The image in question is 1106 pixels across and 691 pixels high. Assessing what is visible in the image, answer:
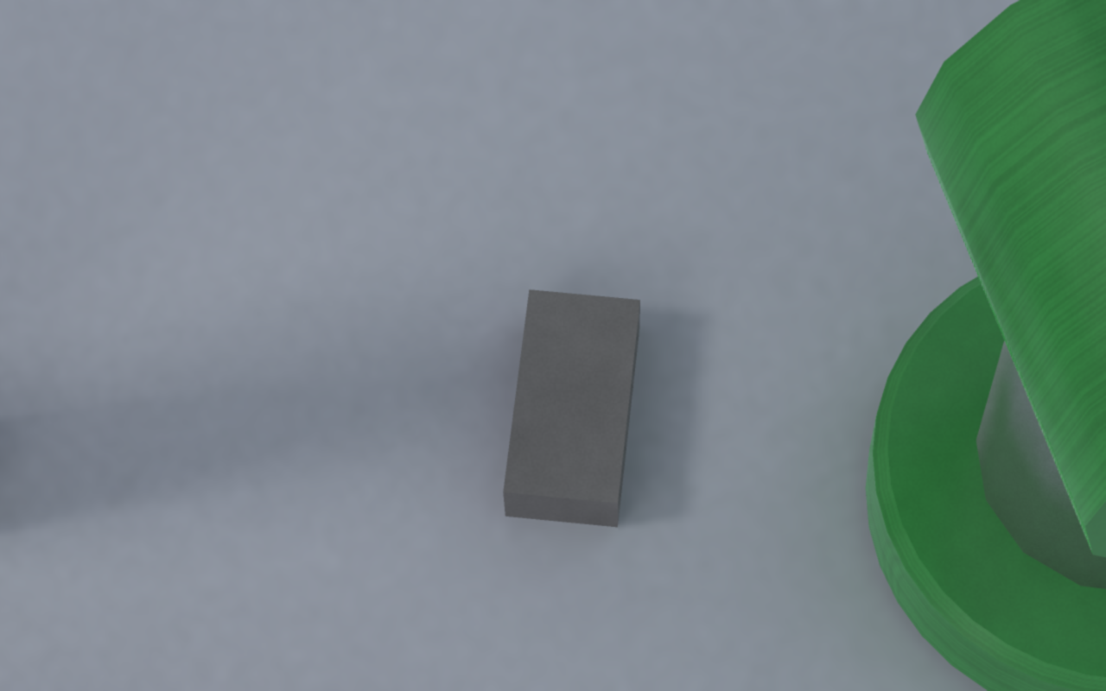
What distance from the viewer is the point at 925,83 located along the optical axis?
0.938 meters

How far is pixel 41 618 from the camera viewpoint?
86.8cm

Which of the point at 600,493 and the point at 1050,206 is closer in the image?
the point at 1050,206

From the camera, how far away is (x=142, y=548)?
87.6 cm

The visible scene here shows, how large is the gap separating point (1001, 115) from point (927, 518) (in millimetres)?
167

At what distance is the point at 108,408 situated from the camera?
2.939 feet

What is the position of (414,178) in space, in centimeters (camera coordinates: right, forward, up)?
(-4.4, 92.7, 5.3)

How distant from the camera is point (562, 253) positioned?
0.915 m

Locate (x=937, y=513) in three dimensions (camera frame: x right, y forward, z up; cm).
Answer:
(10.9, 83.9, -4.8)

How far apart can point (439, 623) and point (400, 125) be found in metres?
0.168

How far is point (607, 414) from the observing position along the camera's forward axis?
0.871 meters

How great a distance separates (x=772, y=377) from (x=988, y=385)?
0.072 meters

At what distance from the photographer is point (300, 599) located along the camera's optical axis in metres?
0.869

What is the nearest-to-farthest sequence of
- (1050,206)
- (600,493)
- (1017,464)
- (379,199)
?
(1050,206), (1017,464), (600,493), (379,199)

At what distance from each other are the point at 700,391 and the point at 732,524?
0.044 metres

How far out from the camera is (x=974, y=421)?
0.850 metres

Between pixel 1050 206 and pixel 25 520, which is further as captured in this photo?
pixel 25 520
